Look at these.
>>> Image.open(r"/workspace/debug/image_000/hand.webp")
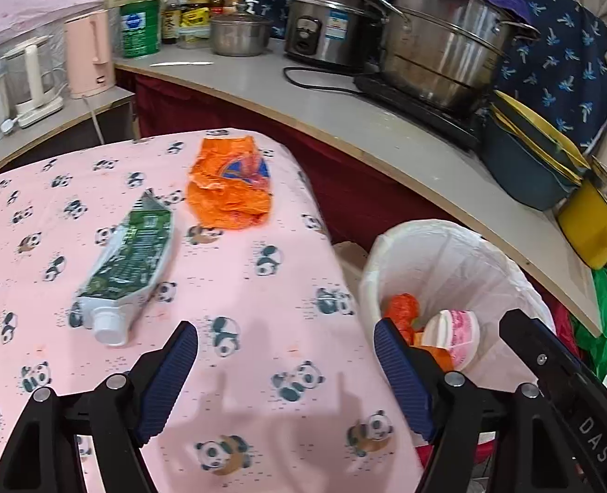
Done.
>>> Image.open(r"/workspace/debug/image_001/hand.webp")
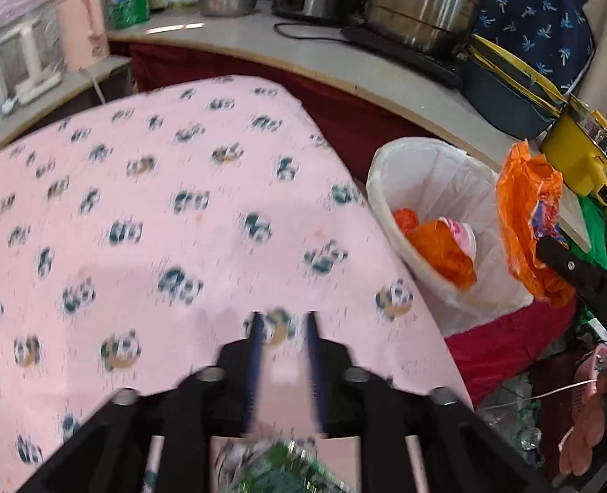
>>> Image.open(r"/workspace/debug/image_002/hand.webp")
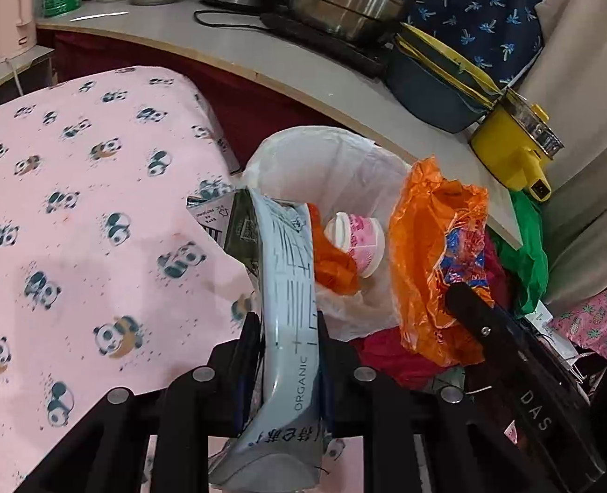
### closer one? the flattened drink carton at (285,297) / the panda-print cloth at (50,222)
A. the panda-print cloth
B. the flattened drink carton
B. the flattened drink carton

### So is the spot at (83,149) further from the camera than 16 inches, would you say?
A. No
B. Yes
A. No

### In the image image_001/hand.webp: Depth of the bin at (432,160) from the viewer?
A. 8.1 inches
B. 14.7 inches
B. 14.7 inches

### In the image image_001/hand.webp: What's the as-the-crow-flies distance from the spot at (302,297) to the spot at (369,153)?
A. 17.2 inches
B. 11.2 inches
A. 17.2 inches

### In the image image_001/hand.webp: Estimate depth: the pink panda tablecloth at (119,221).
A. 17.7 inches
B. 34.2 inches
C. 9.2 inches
C. 9.2 inches

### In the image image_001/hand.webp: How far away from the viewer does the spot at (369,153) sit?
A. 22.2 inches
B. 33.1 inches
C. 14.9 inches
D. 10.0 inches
A. 22.2 inches

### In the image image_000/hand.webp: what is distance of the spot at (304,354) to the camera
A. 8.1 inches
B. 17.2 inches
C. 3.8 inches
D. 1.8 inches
A. 8.1 inches

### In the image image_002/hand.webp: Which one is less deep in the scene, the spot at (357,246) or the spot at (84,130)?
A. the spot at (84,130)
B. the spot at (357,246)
A. the spot at (84,130)

